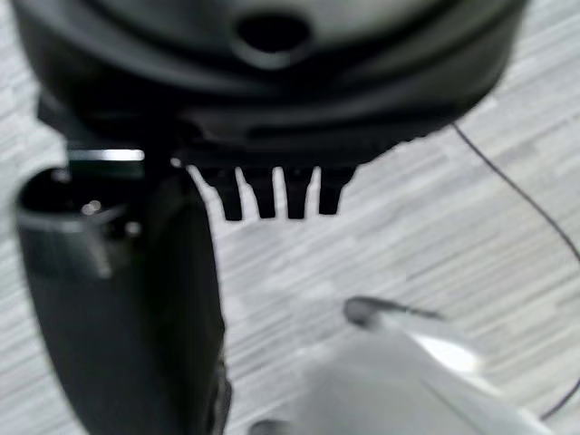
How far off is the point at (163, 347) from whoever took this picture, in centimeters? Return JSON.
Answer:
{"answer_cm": 6.3}
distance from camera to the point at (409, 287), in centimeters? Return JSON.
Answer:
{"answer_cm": 64.5}
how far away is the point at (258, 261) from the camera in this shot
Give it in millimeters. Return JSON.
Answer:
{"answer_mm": 634}
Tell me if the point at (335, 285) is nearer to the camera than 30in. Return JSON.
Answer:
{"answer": true}
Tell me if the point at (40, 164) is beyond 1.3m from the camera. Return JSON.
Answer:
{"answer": false}
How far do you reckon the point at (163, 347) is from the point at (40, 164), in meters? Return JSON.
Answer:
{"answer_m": 1.056}
